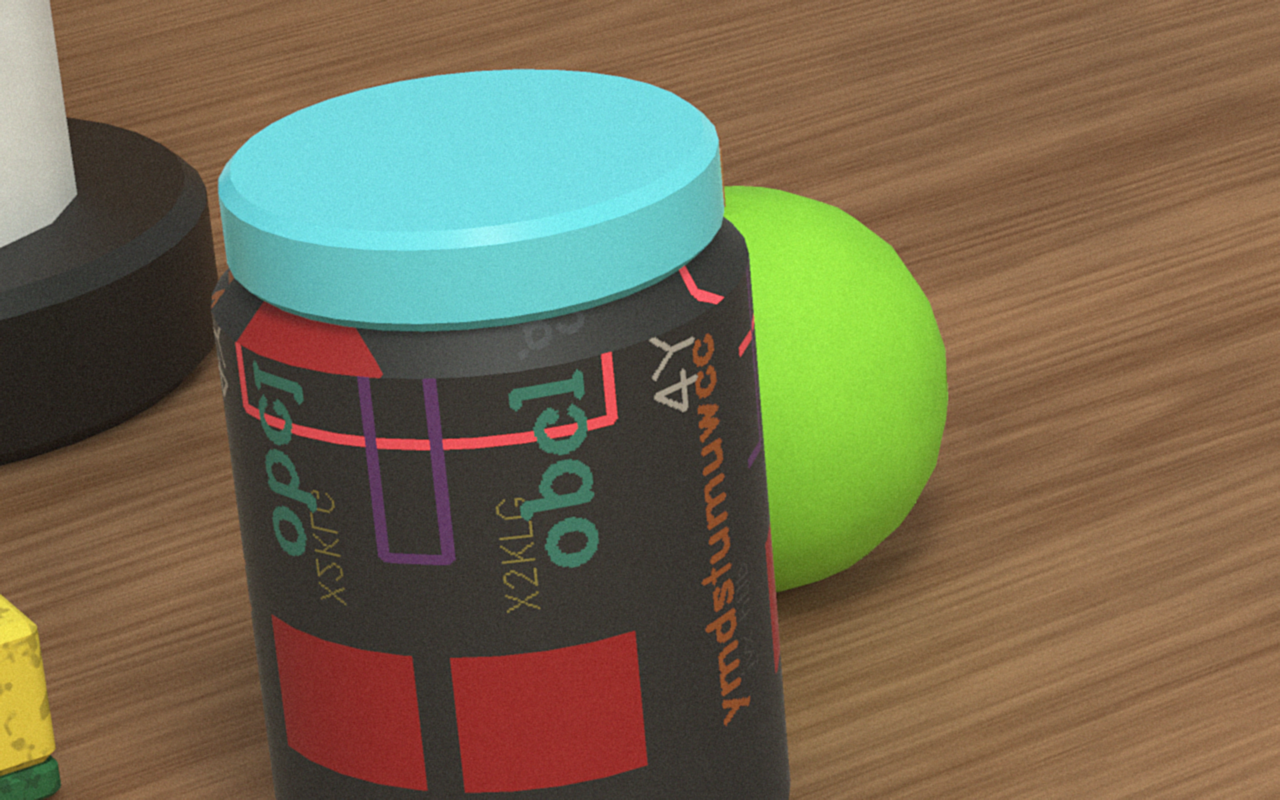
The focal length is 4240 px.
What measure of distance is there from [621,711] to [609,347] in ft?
0.185

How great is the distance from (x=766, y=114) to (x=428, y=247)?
1.291 ft

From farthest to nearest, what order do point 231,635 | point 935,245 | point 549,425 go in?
point 935,245 > point 231,635 > point 549,425

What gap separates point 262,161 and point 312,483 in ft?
0.164

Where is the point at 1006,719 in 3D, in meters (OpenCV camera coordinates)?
(0.059, 0.052, 0.688)

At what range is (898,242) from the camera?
891 mm

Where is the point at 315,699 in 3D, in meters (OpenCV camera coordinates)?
(-0.048, 0.044, 0.624)

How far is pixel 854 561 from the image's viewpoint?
728mm

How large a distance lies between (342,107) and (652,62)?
0.380 metres

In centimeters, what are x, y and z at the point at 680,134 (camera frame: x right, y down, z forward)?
(0.6, -3.9, 61.7)

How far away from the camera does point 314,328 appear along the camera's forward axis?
0.601m

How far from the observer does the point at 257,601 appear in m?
0.633

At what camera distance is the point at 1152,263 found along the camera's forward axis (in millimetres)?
868

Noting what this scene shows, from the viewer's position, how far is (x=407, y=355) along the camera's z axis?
59.4 cm

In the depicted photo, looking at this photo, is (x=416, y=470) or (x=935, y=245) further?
(x=935, y=245)

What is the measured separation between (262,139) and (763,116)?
0.354 m

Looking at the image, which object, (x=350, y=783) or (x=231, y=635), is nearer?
(x=350, y=783)

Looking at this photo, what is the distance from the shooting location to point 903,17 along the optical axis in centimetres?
103.2

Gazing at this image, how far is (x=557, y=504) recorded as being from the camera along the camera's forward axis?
0.600m

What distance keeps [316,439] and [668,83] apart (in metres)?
0.409

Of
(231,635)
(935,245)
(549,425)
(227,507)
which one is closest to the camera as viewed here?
(549,425)

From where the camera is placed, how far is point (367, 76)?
1.025m
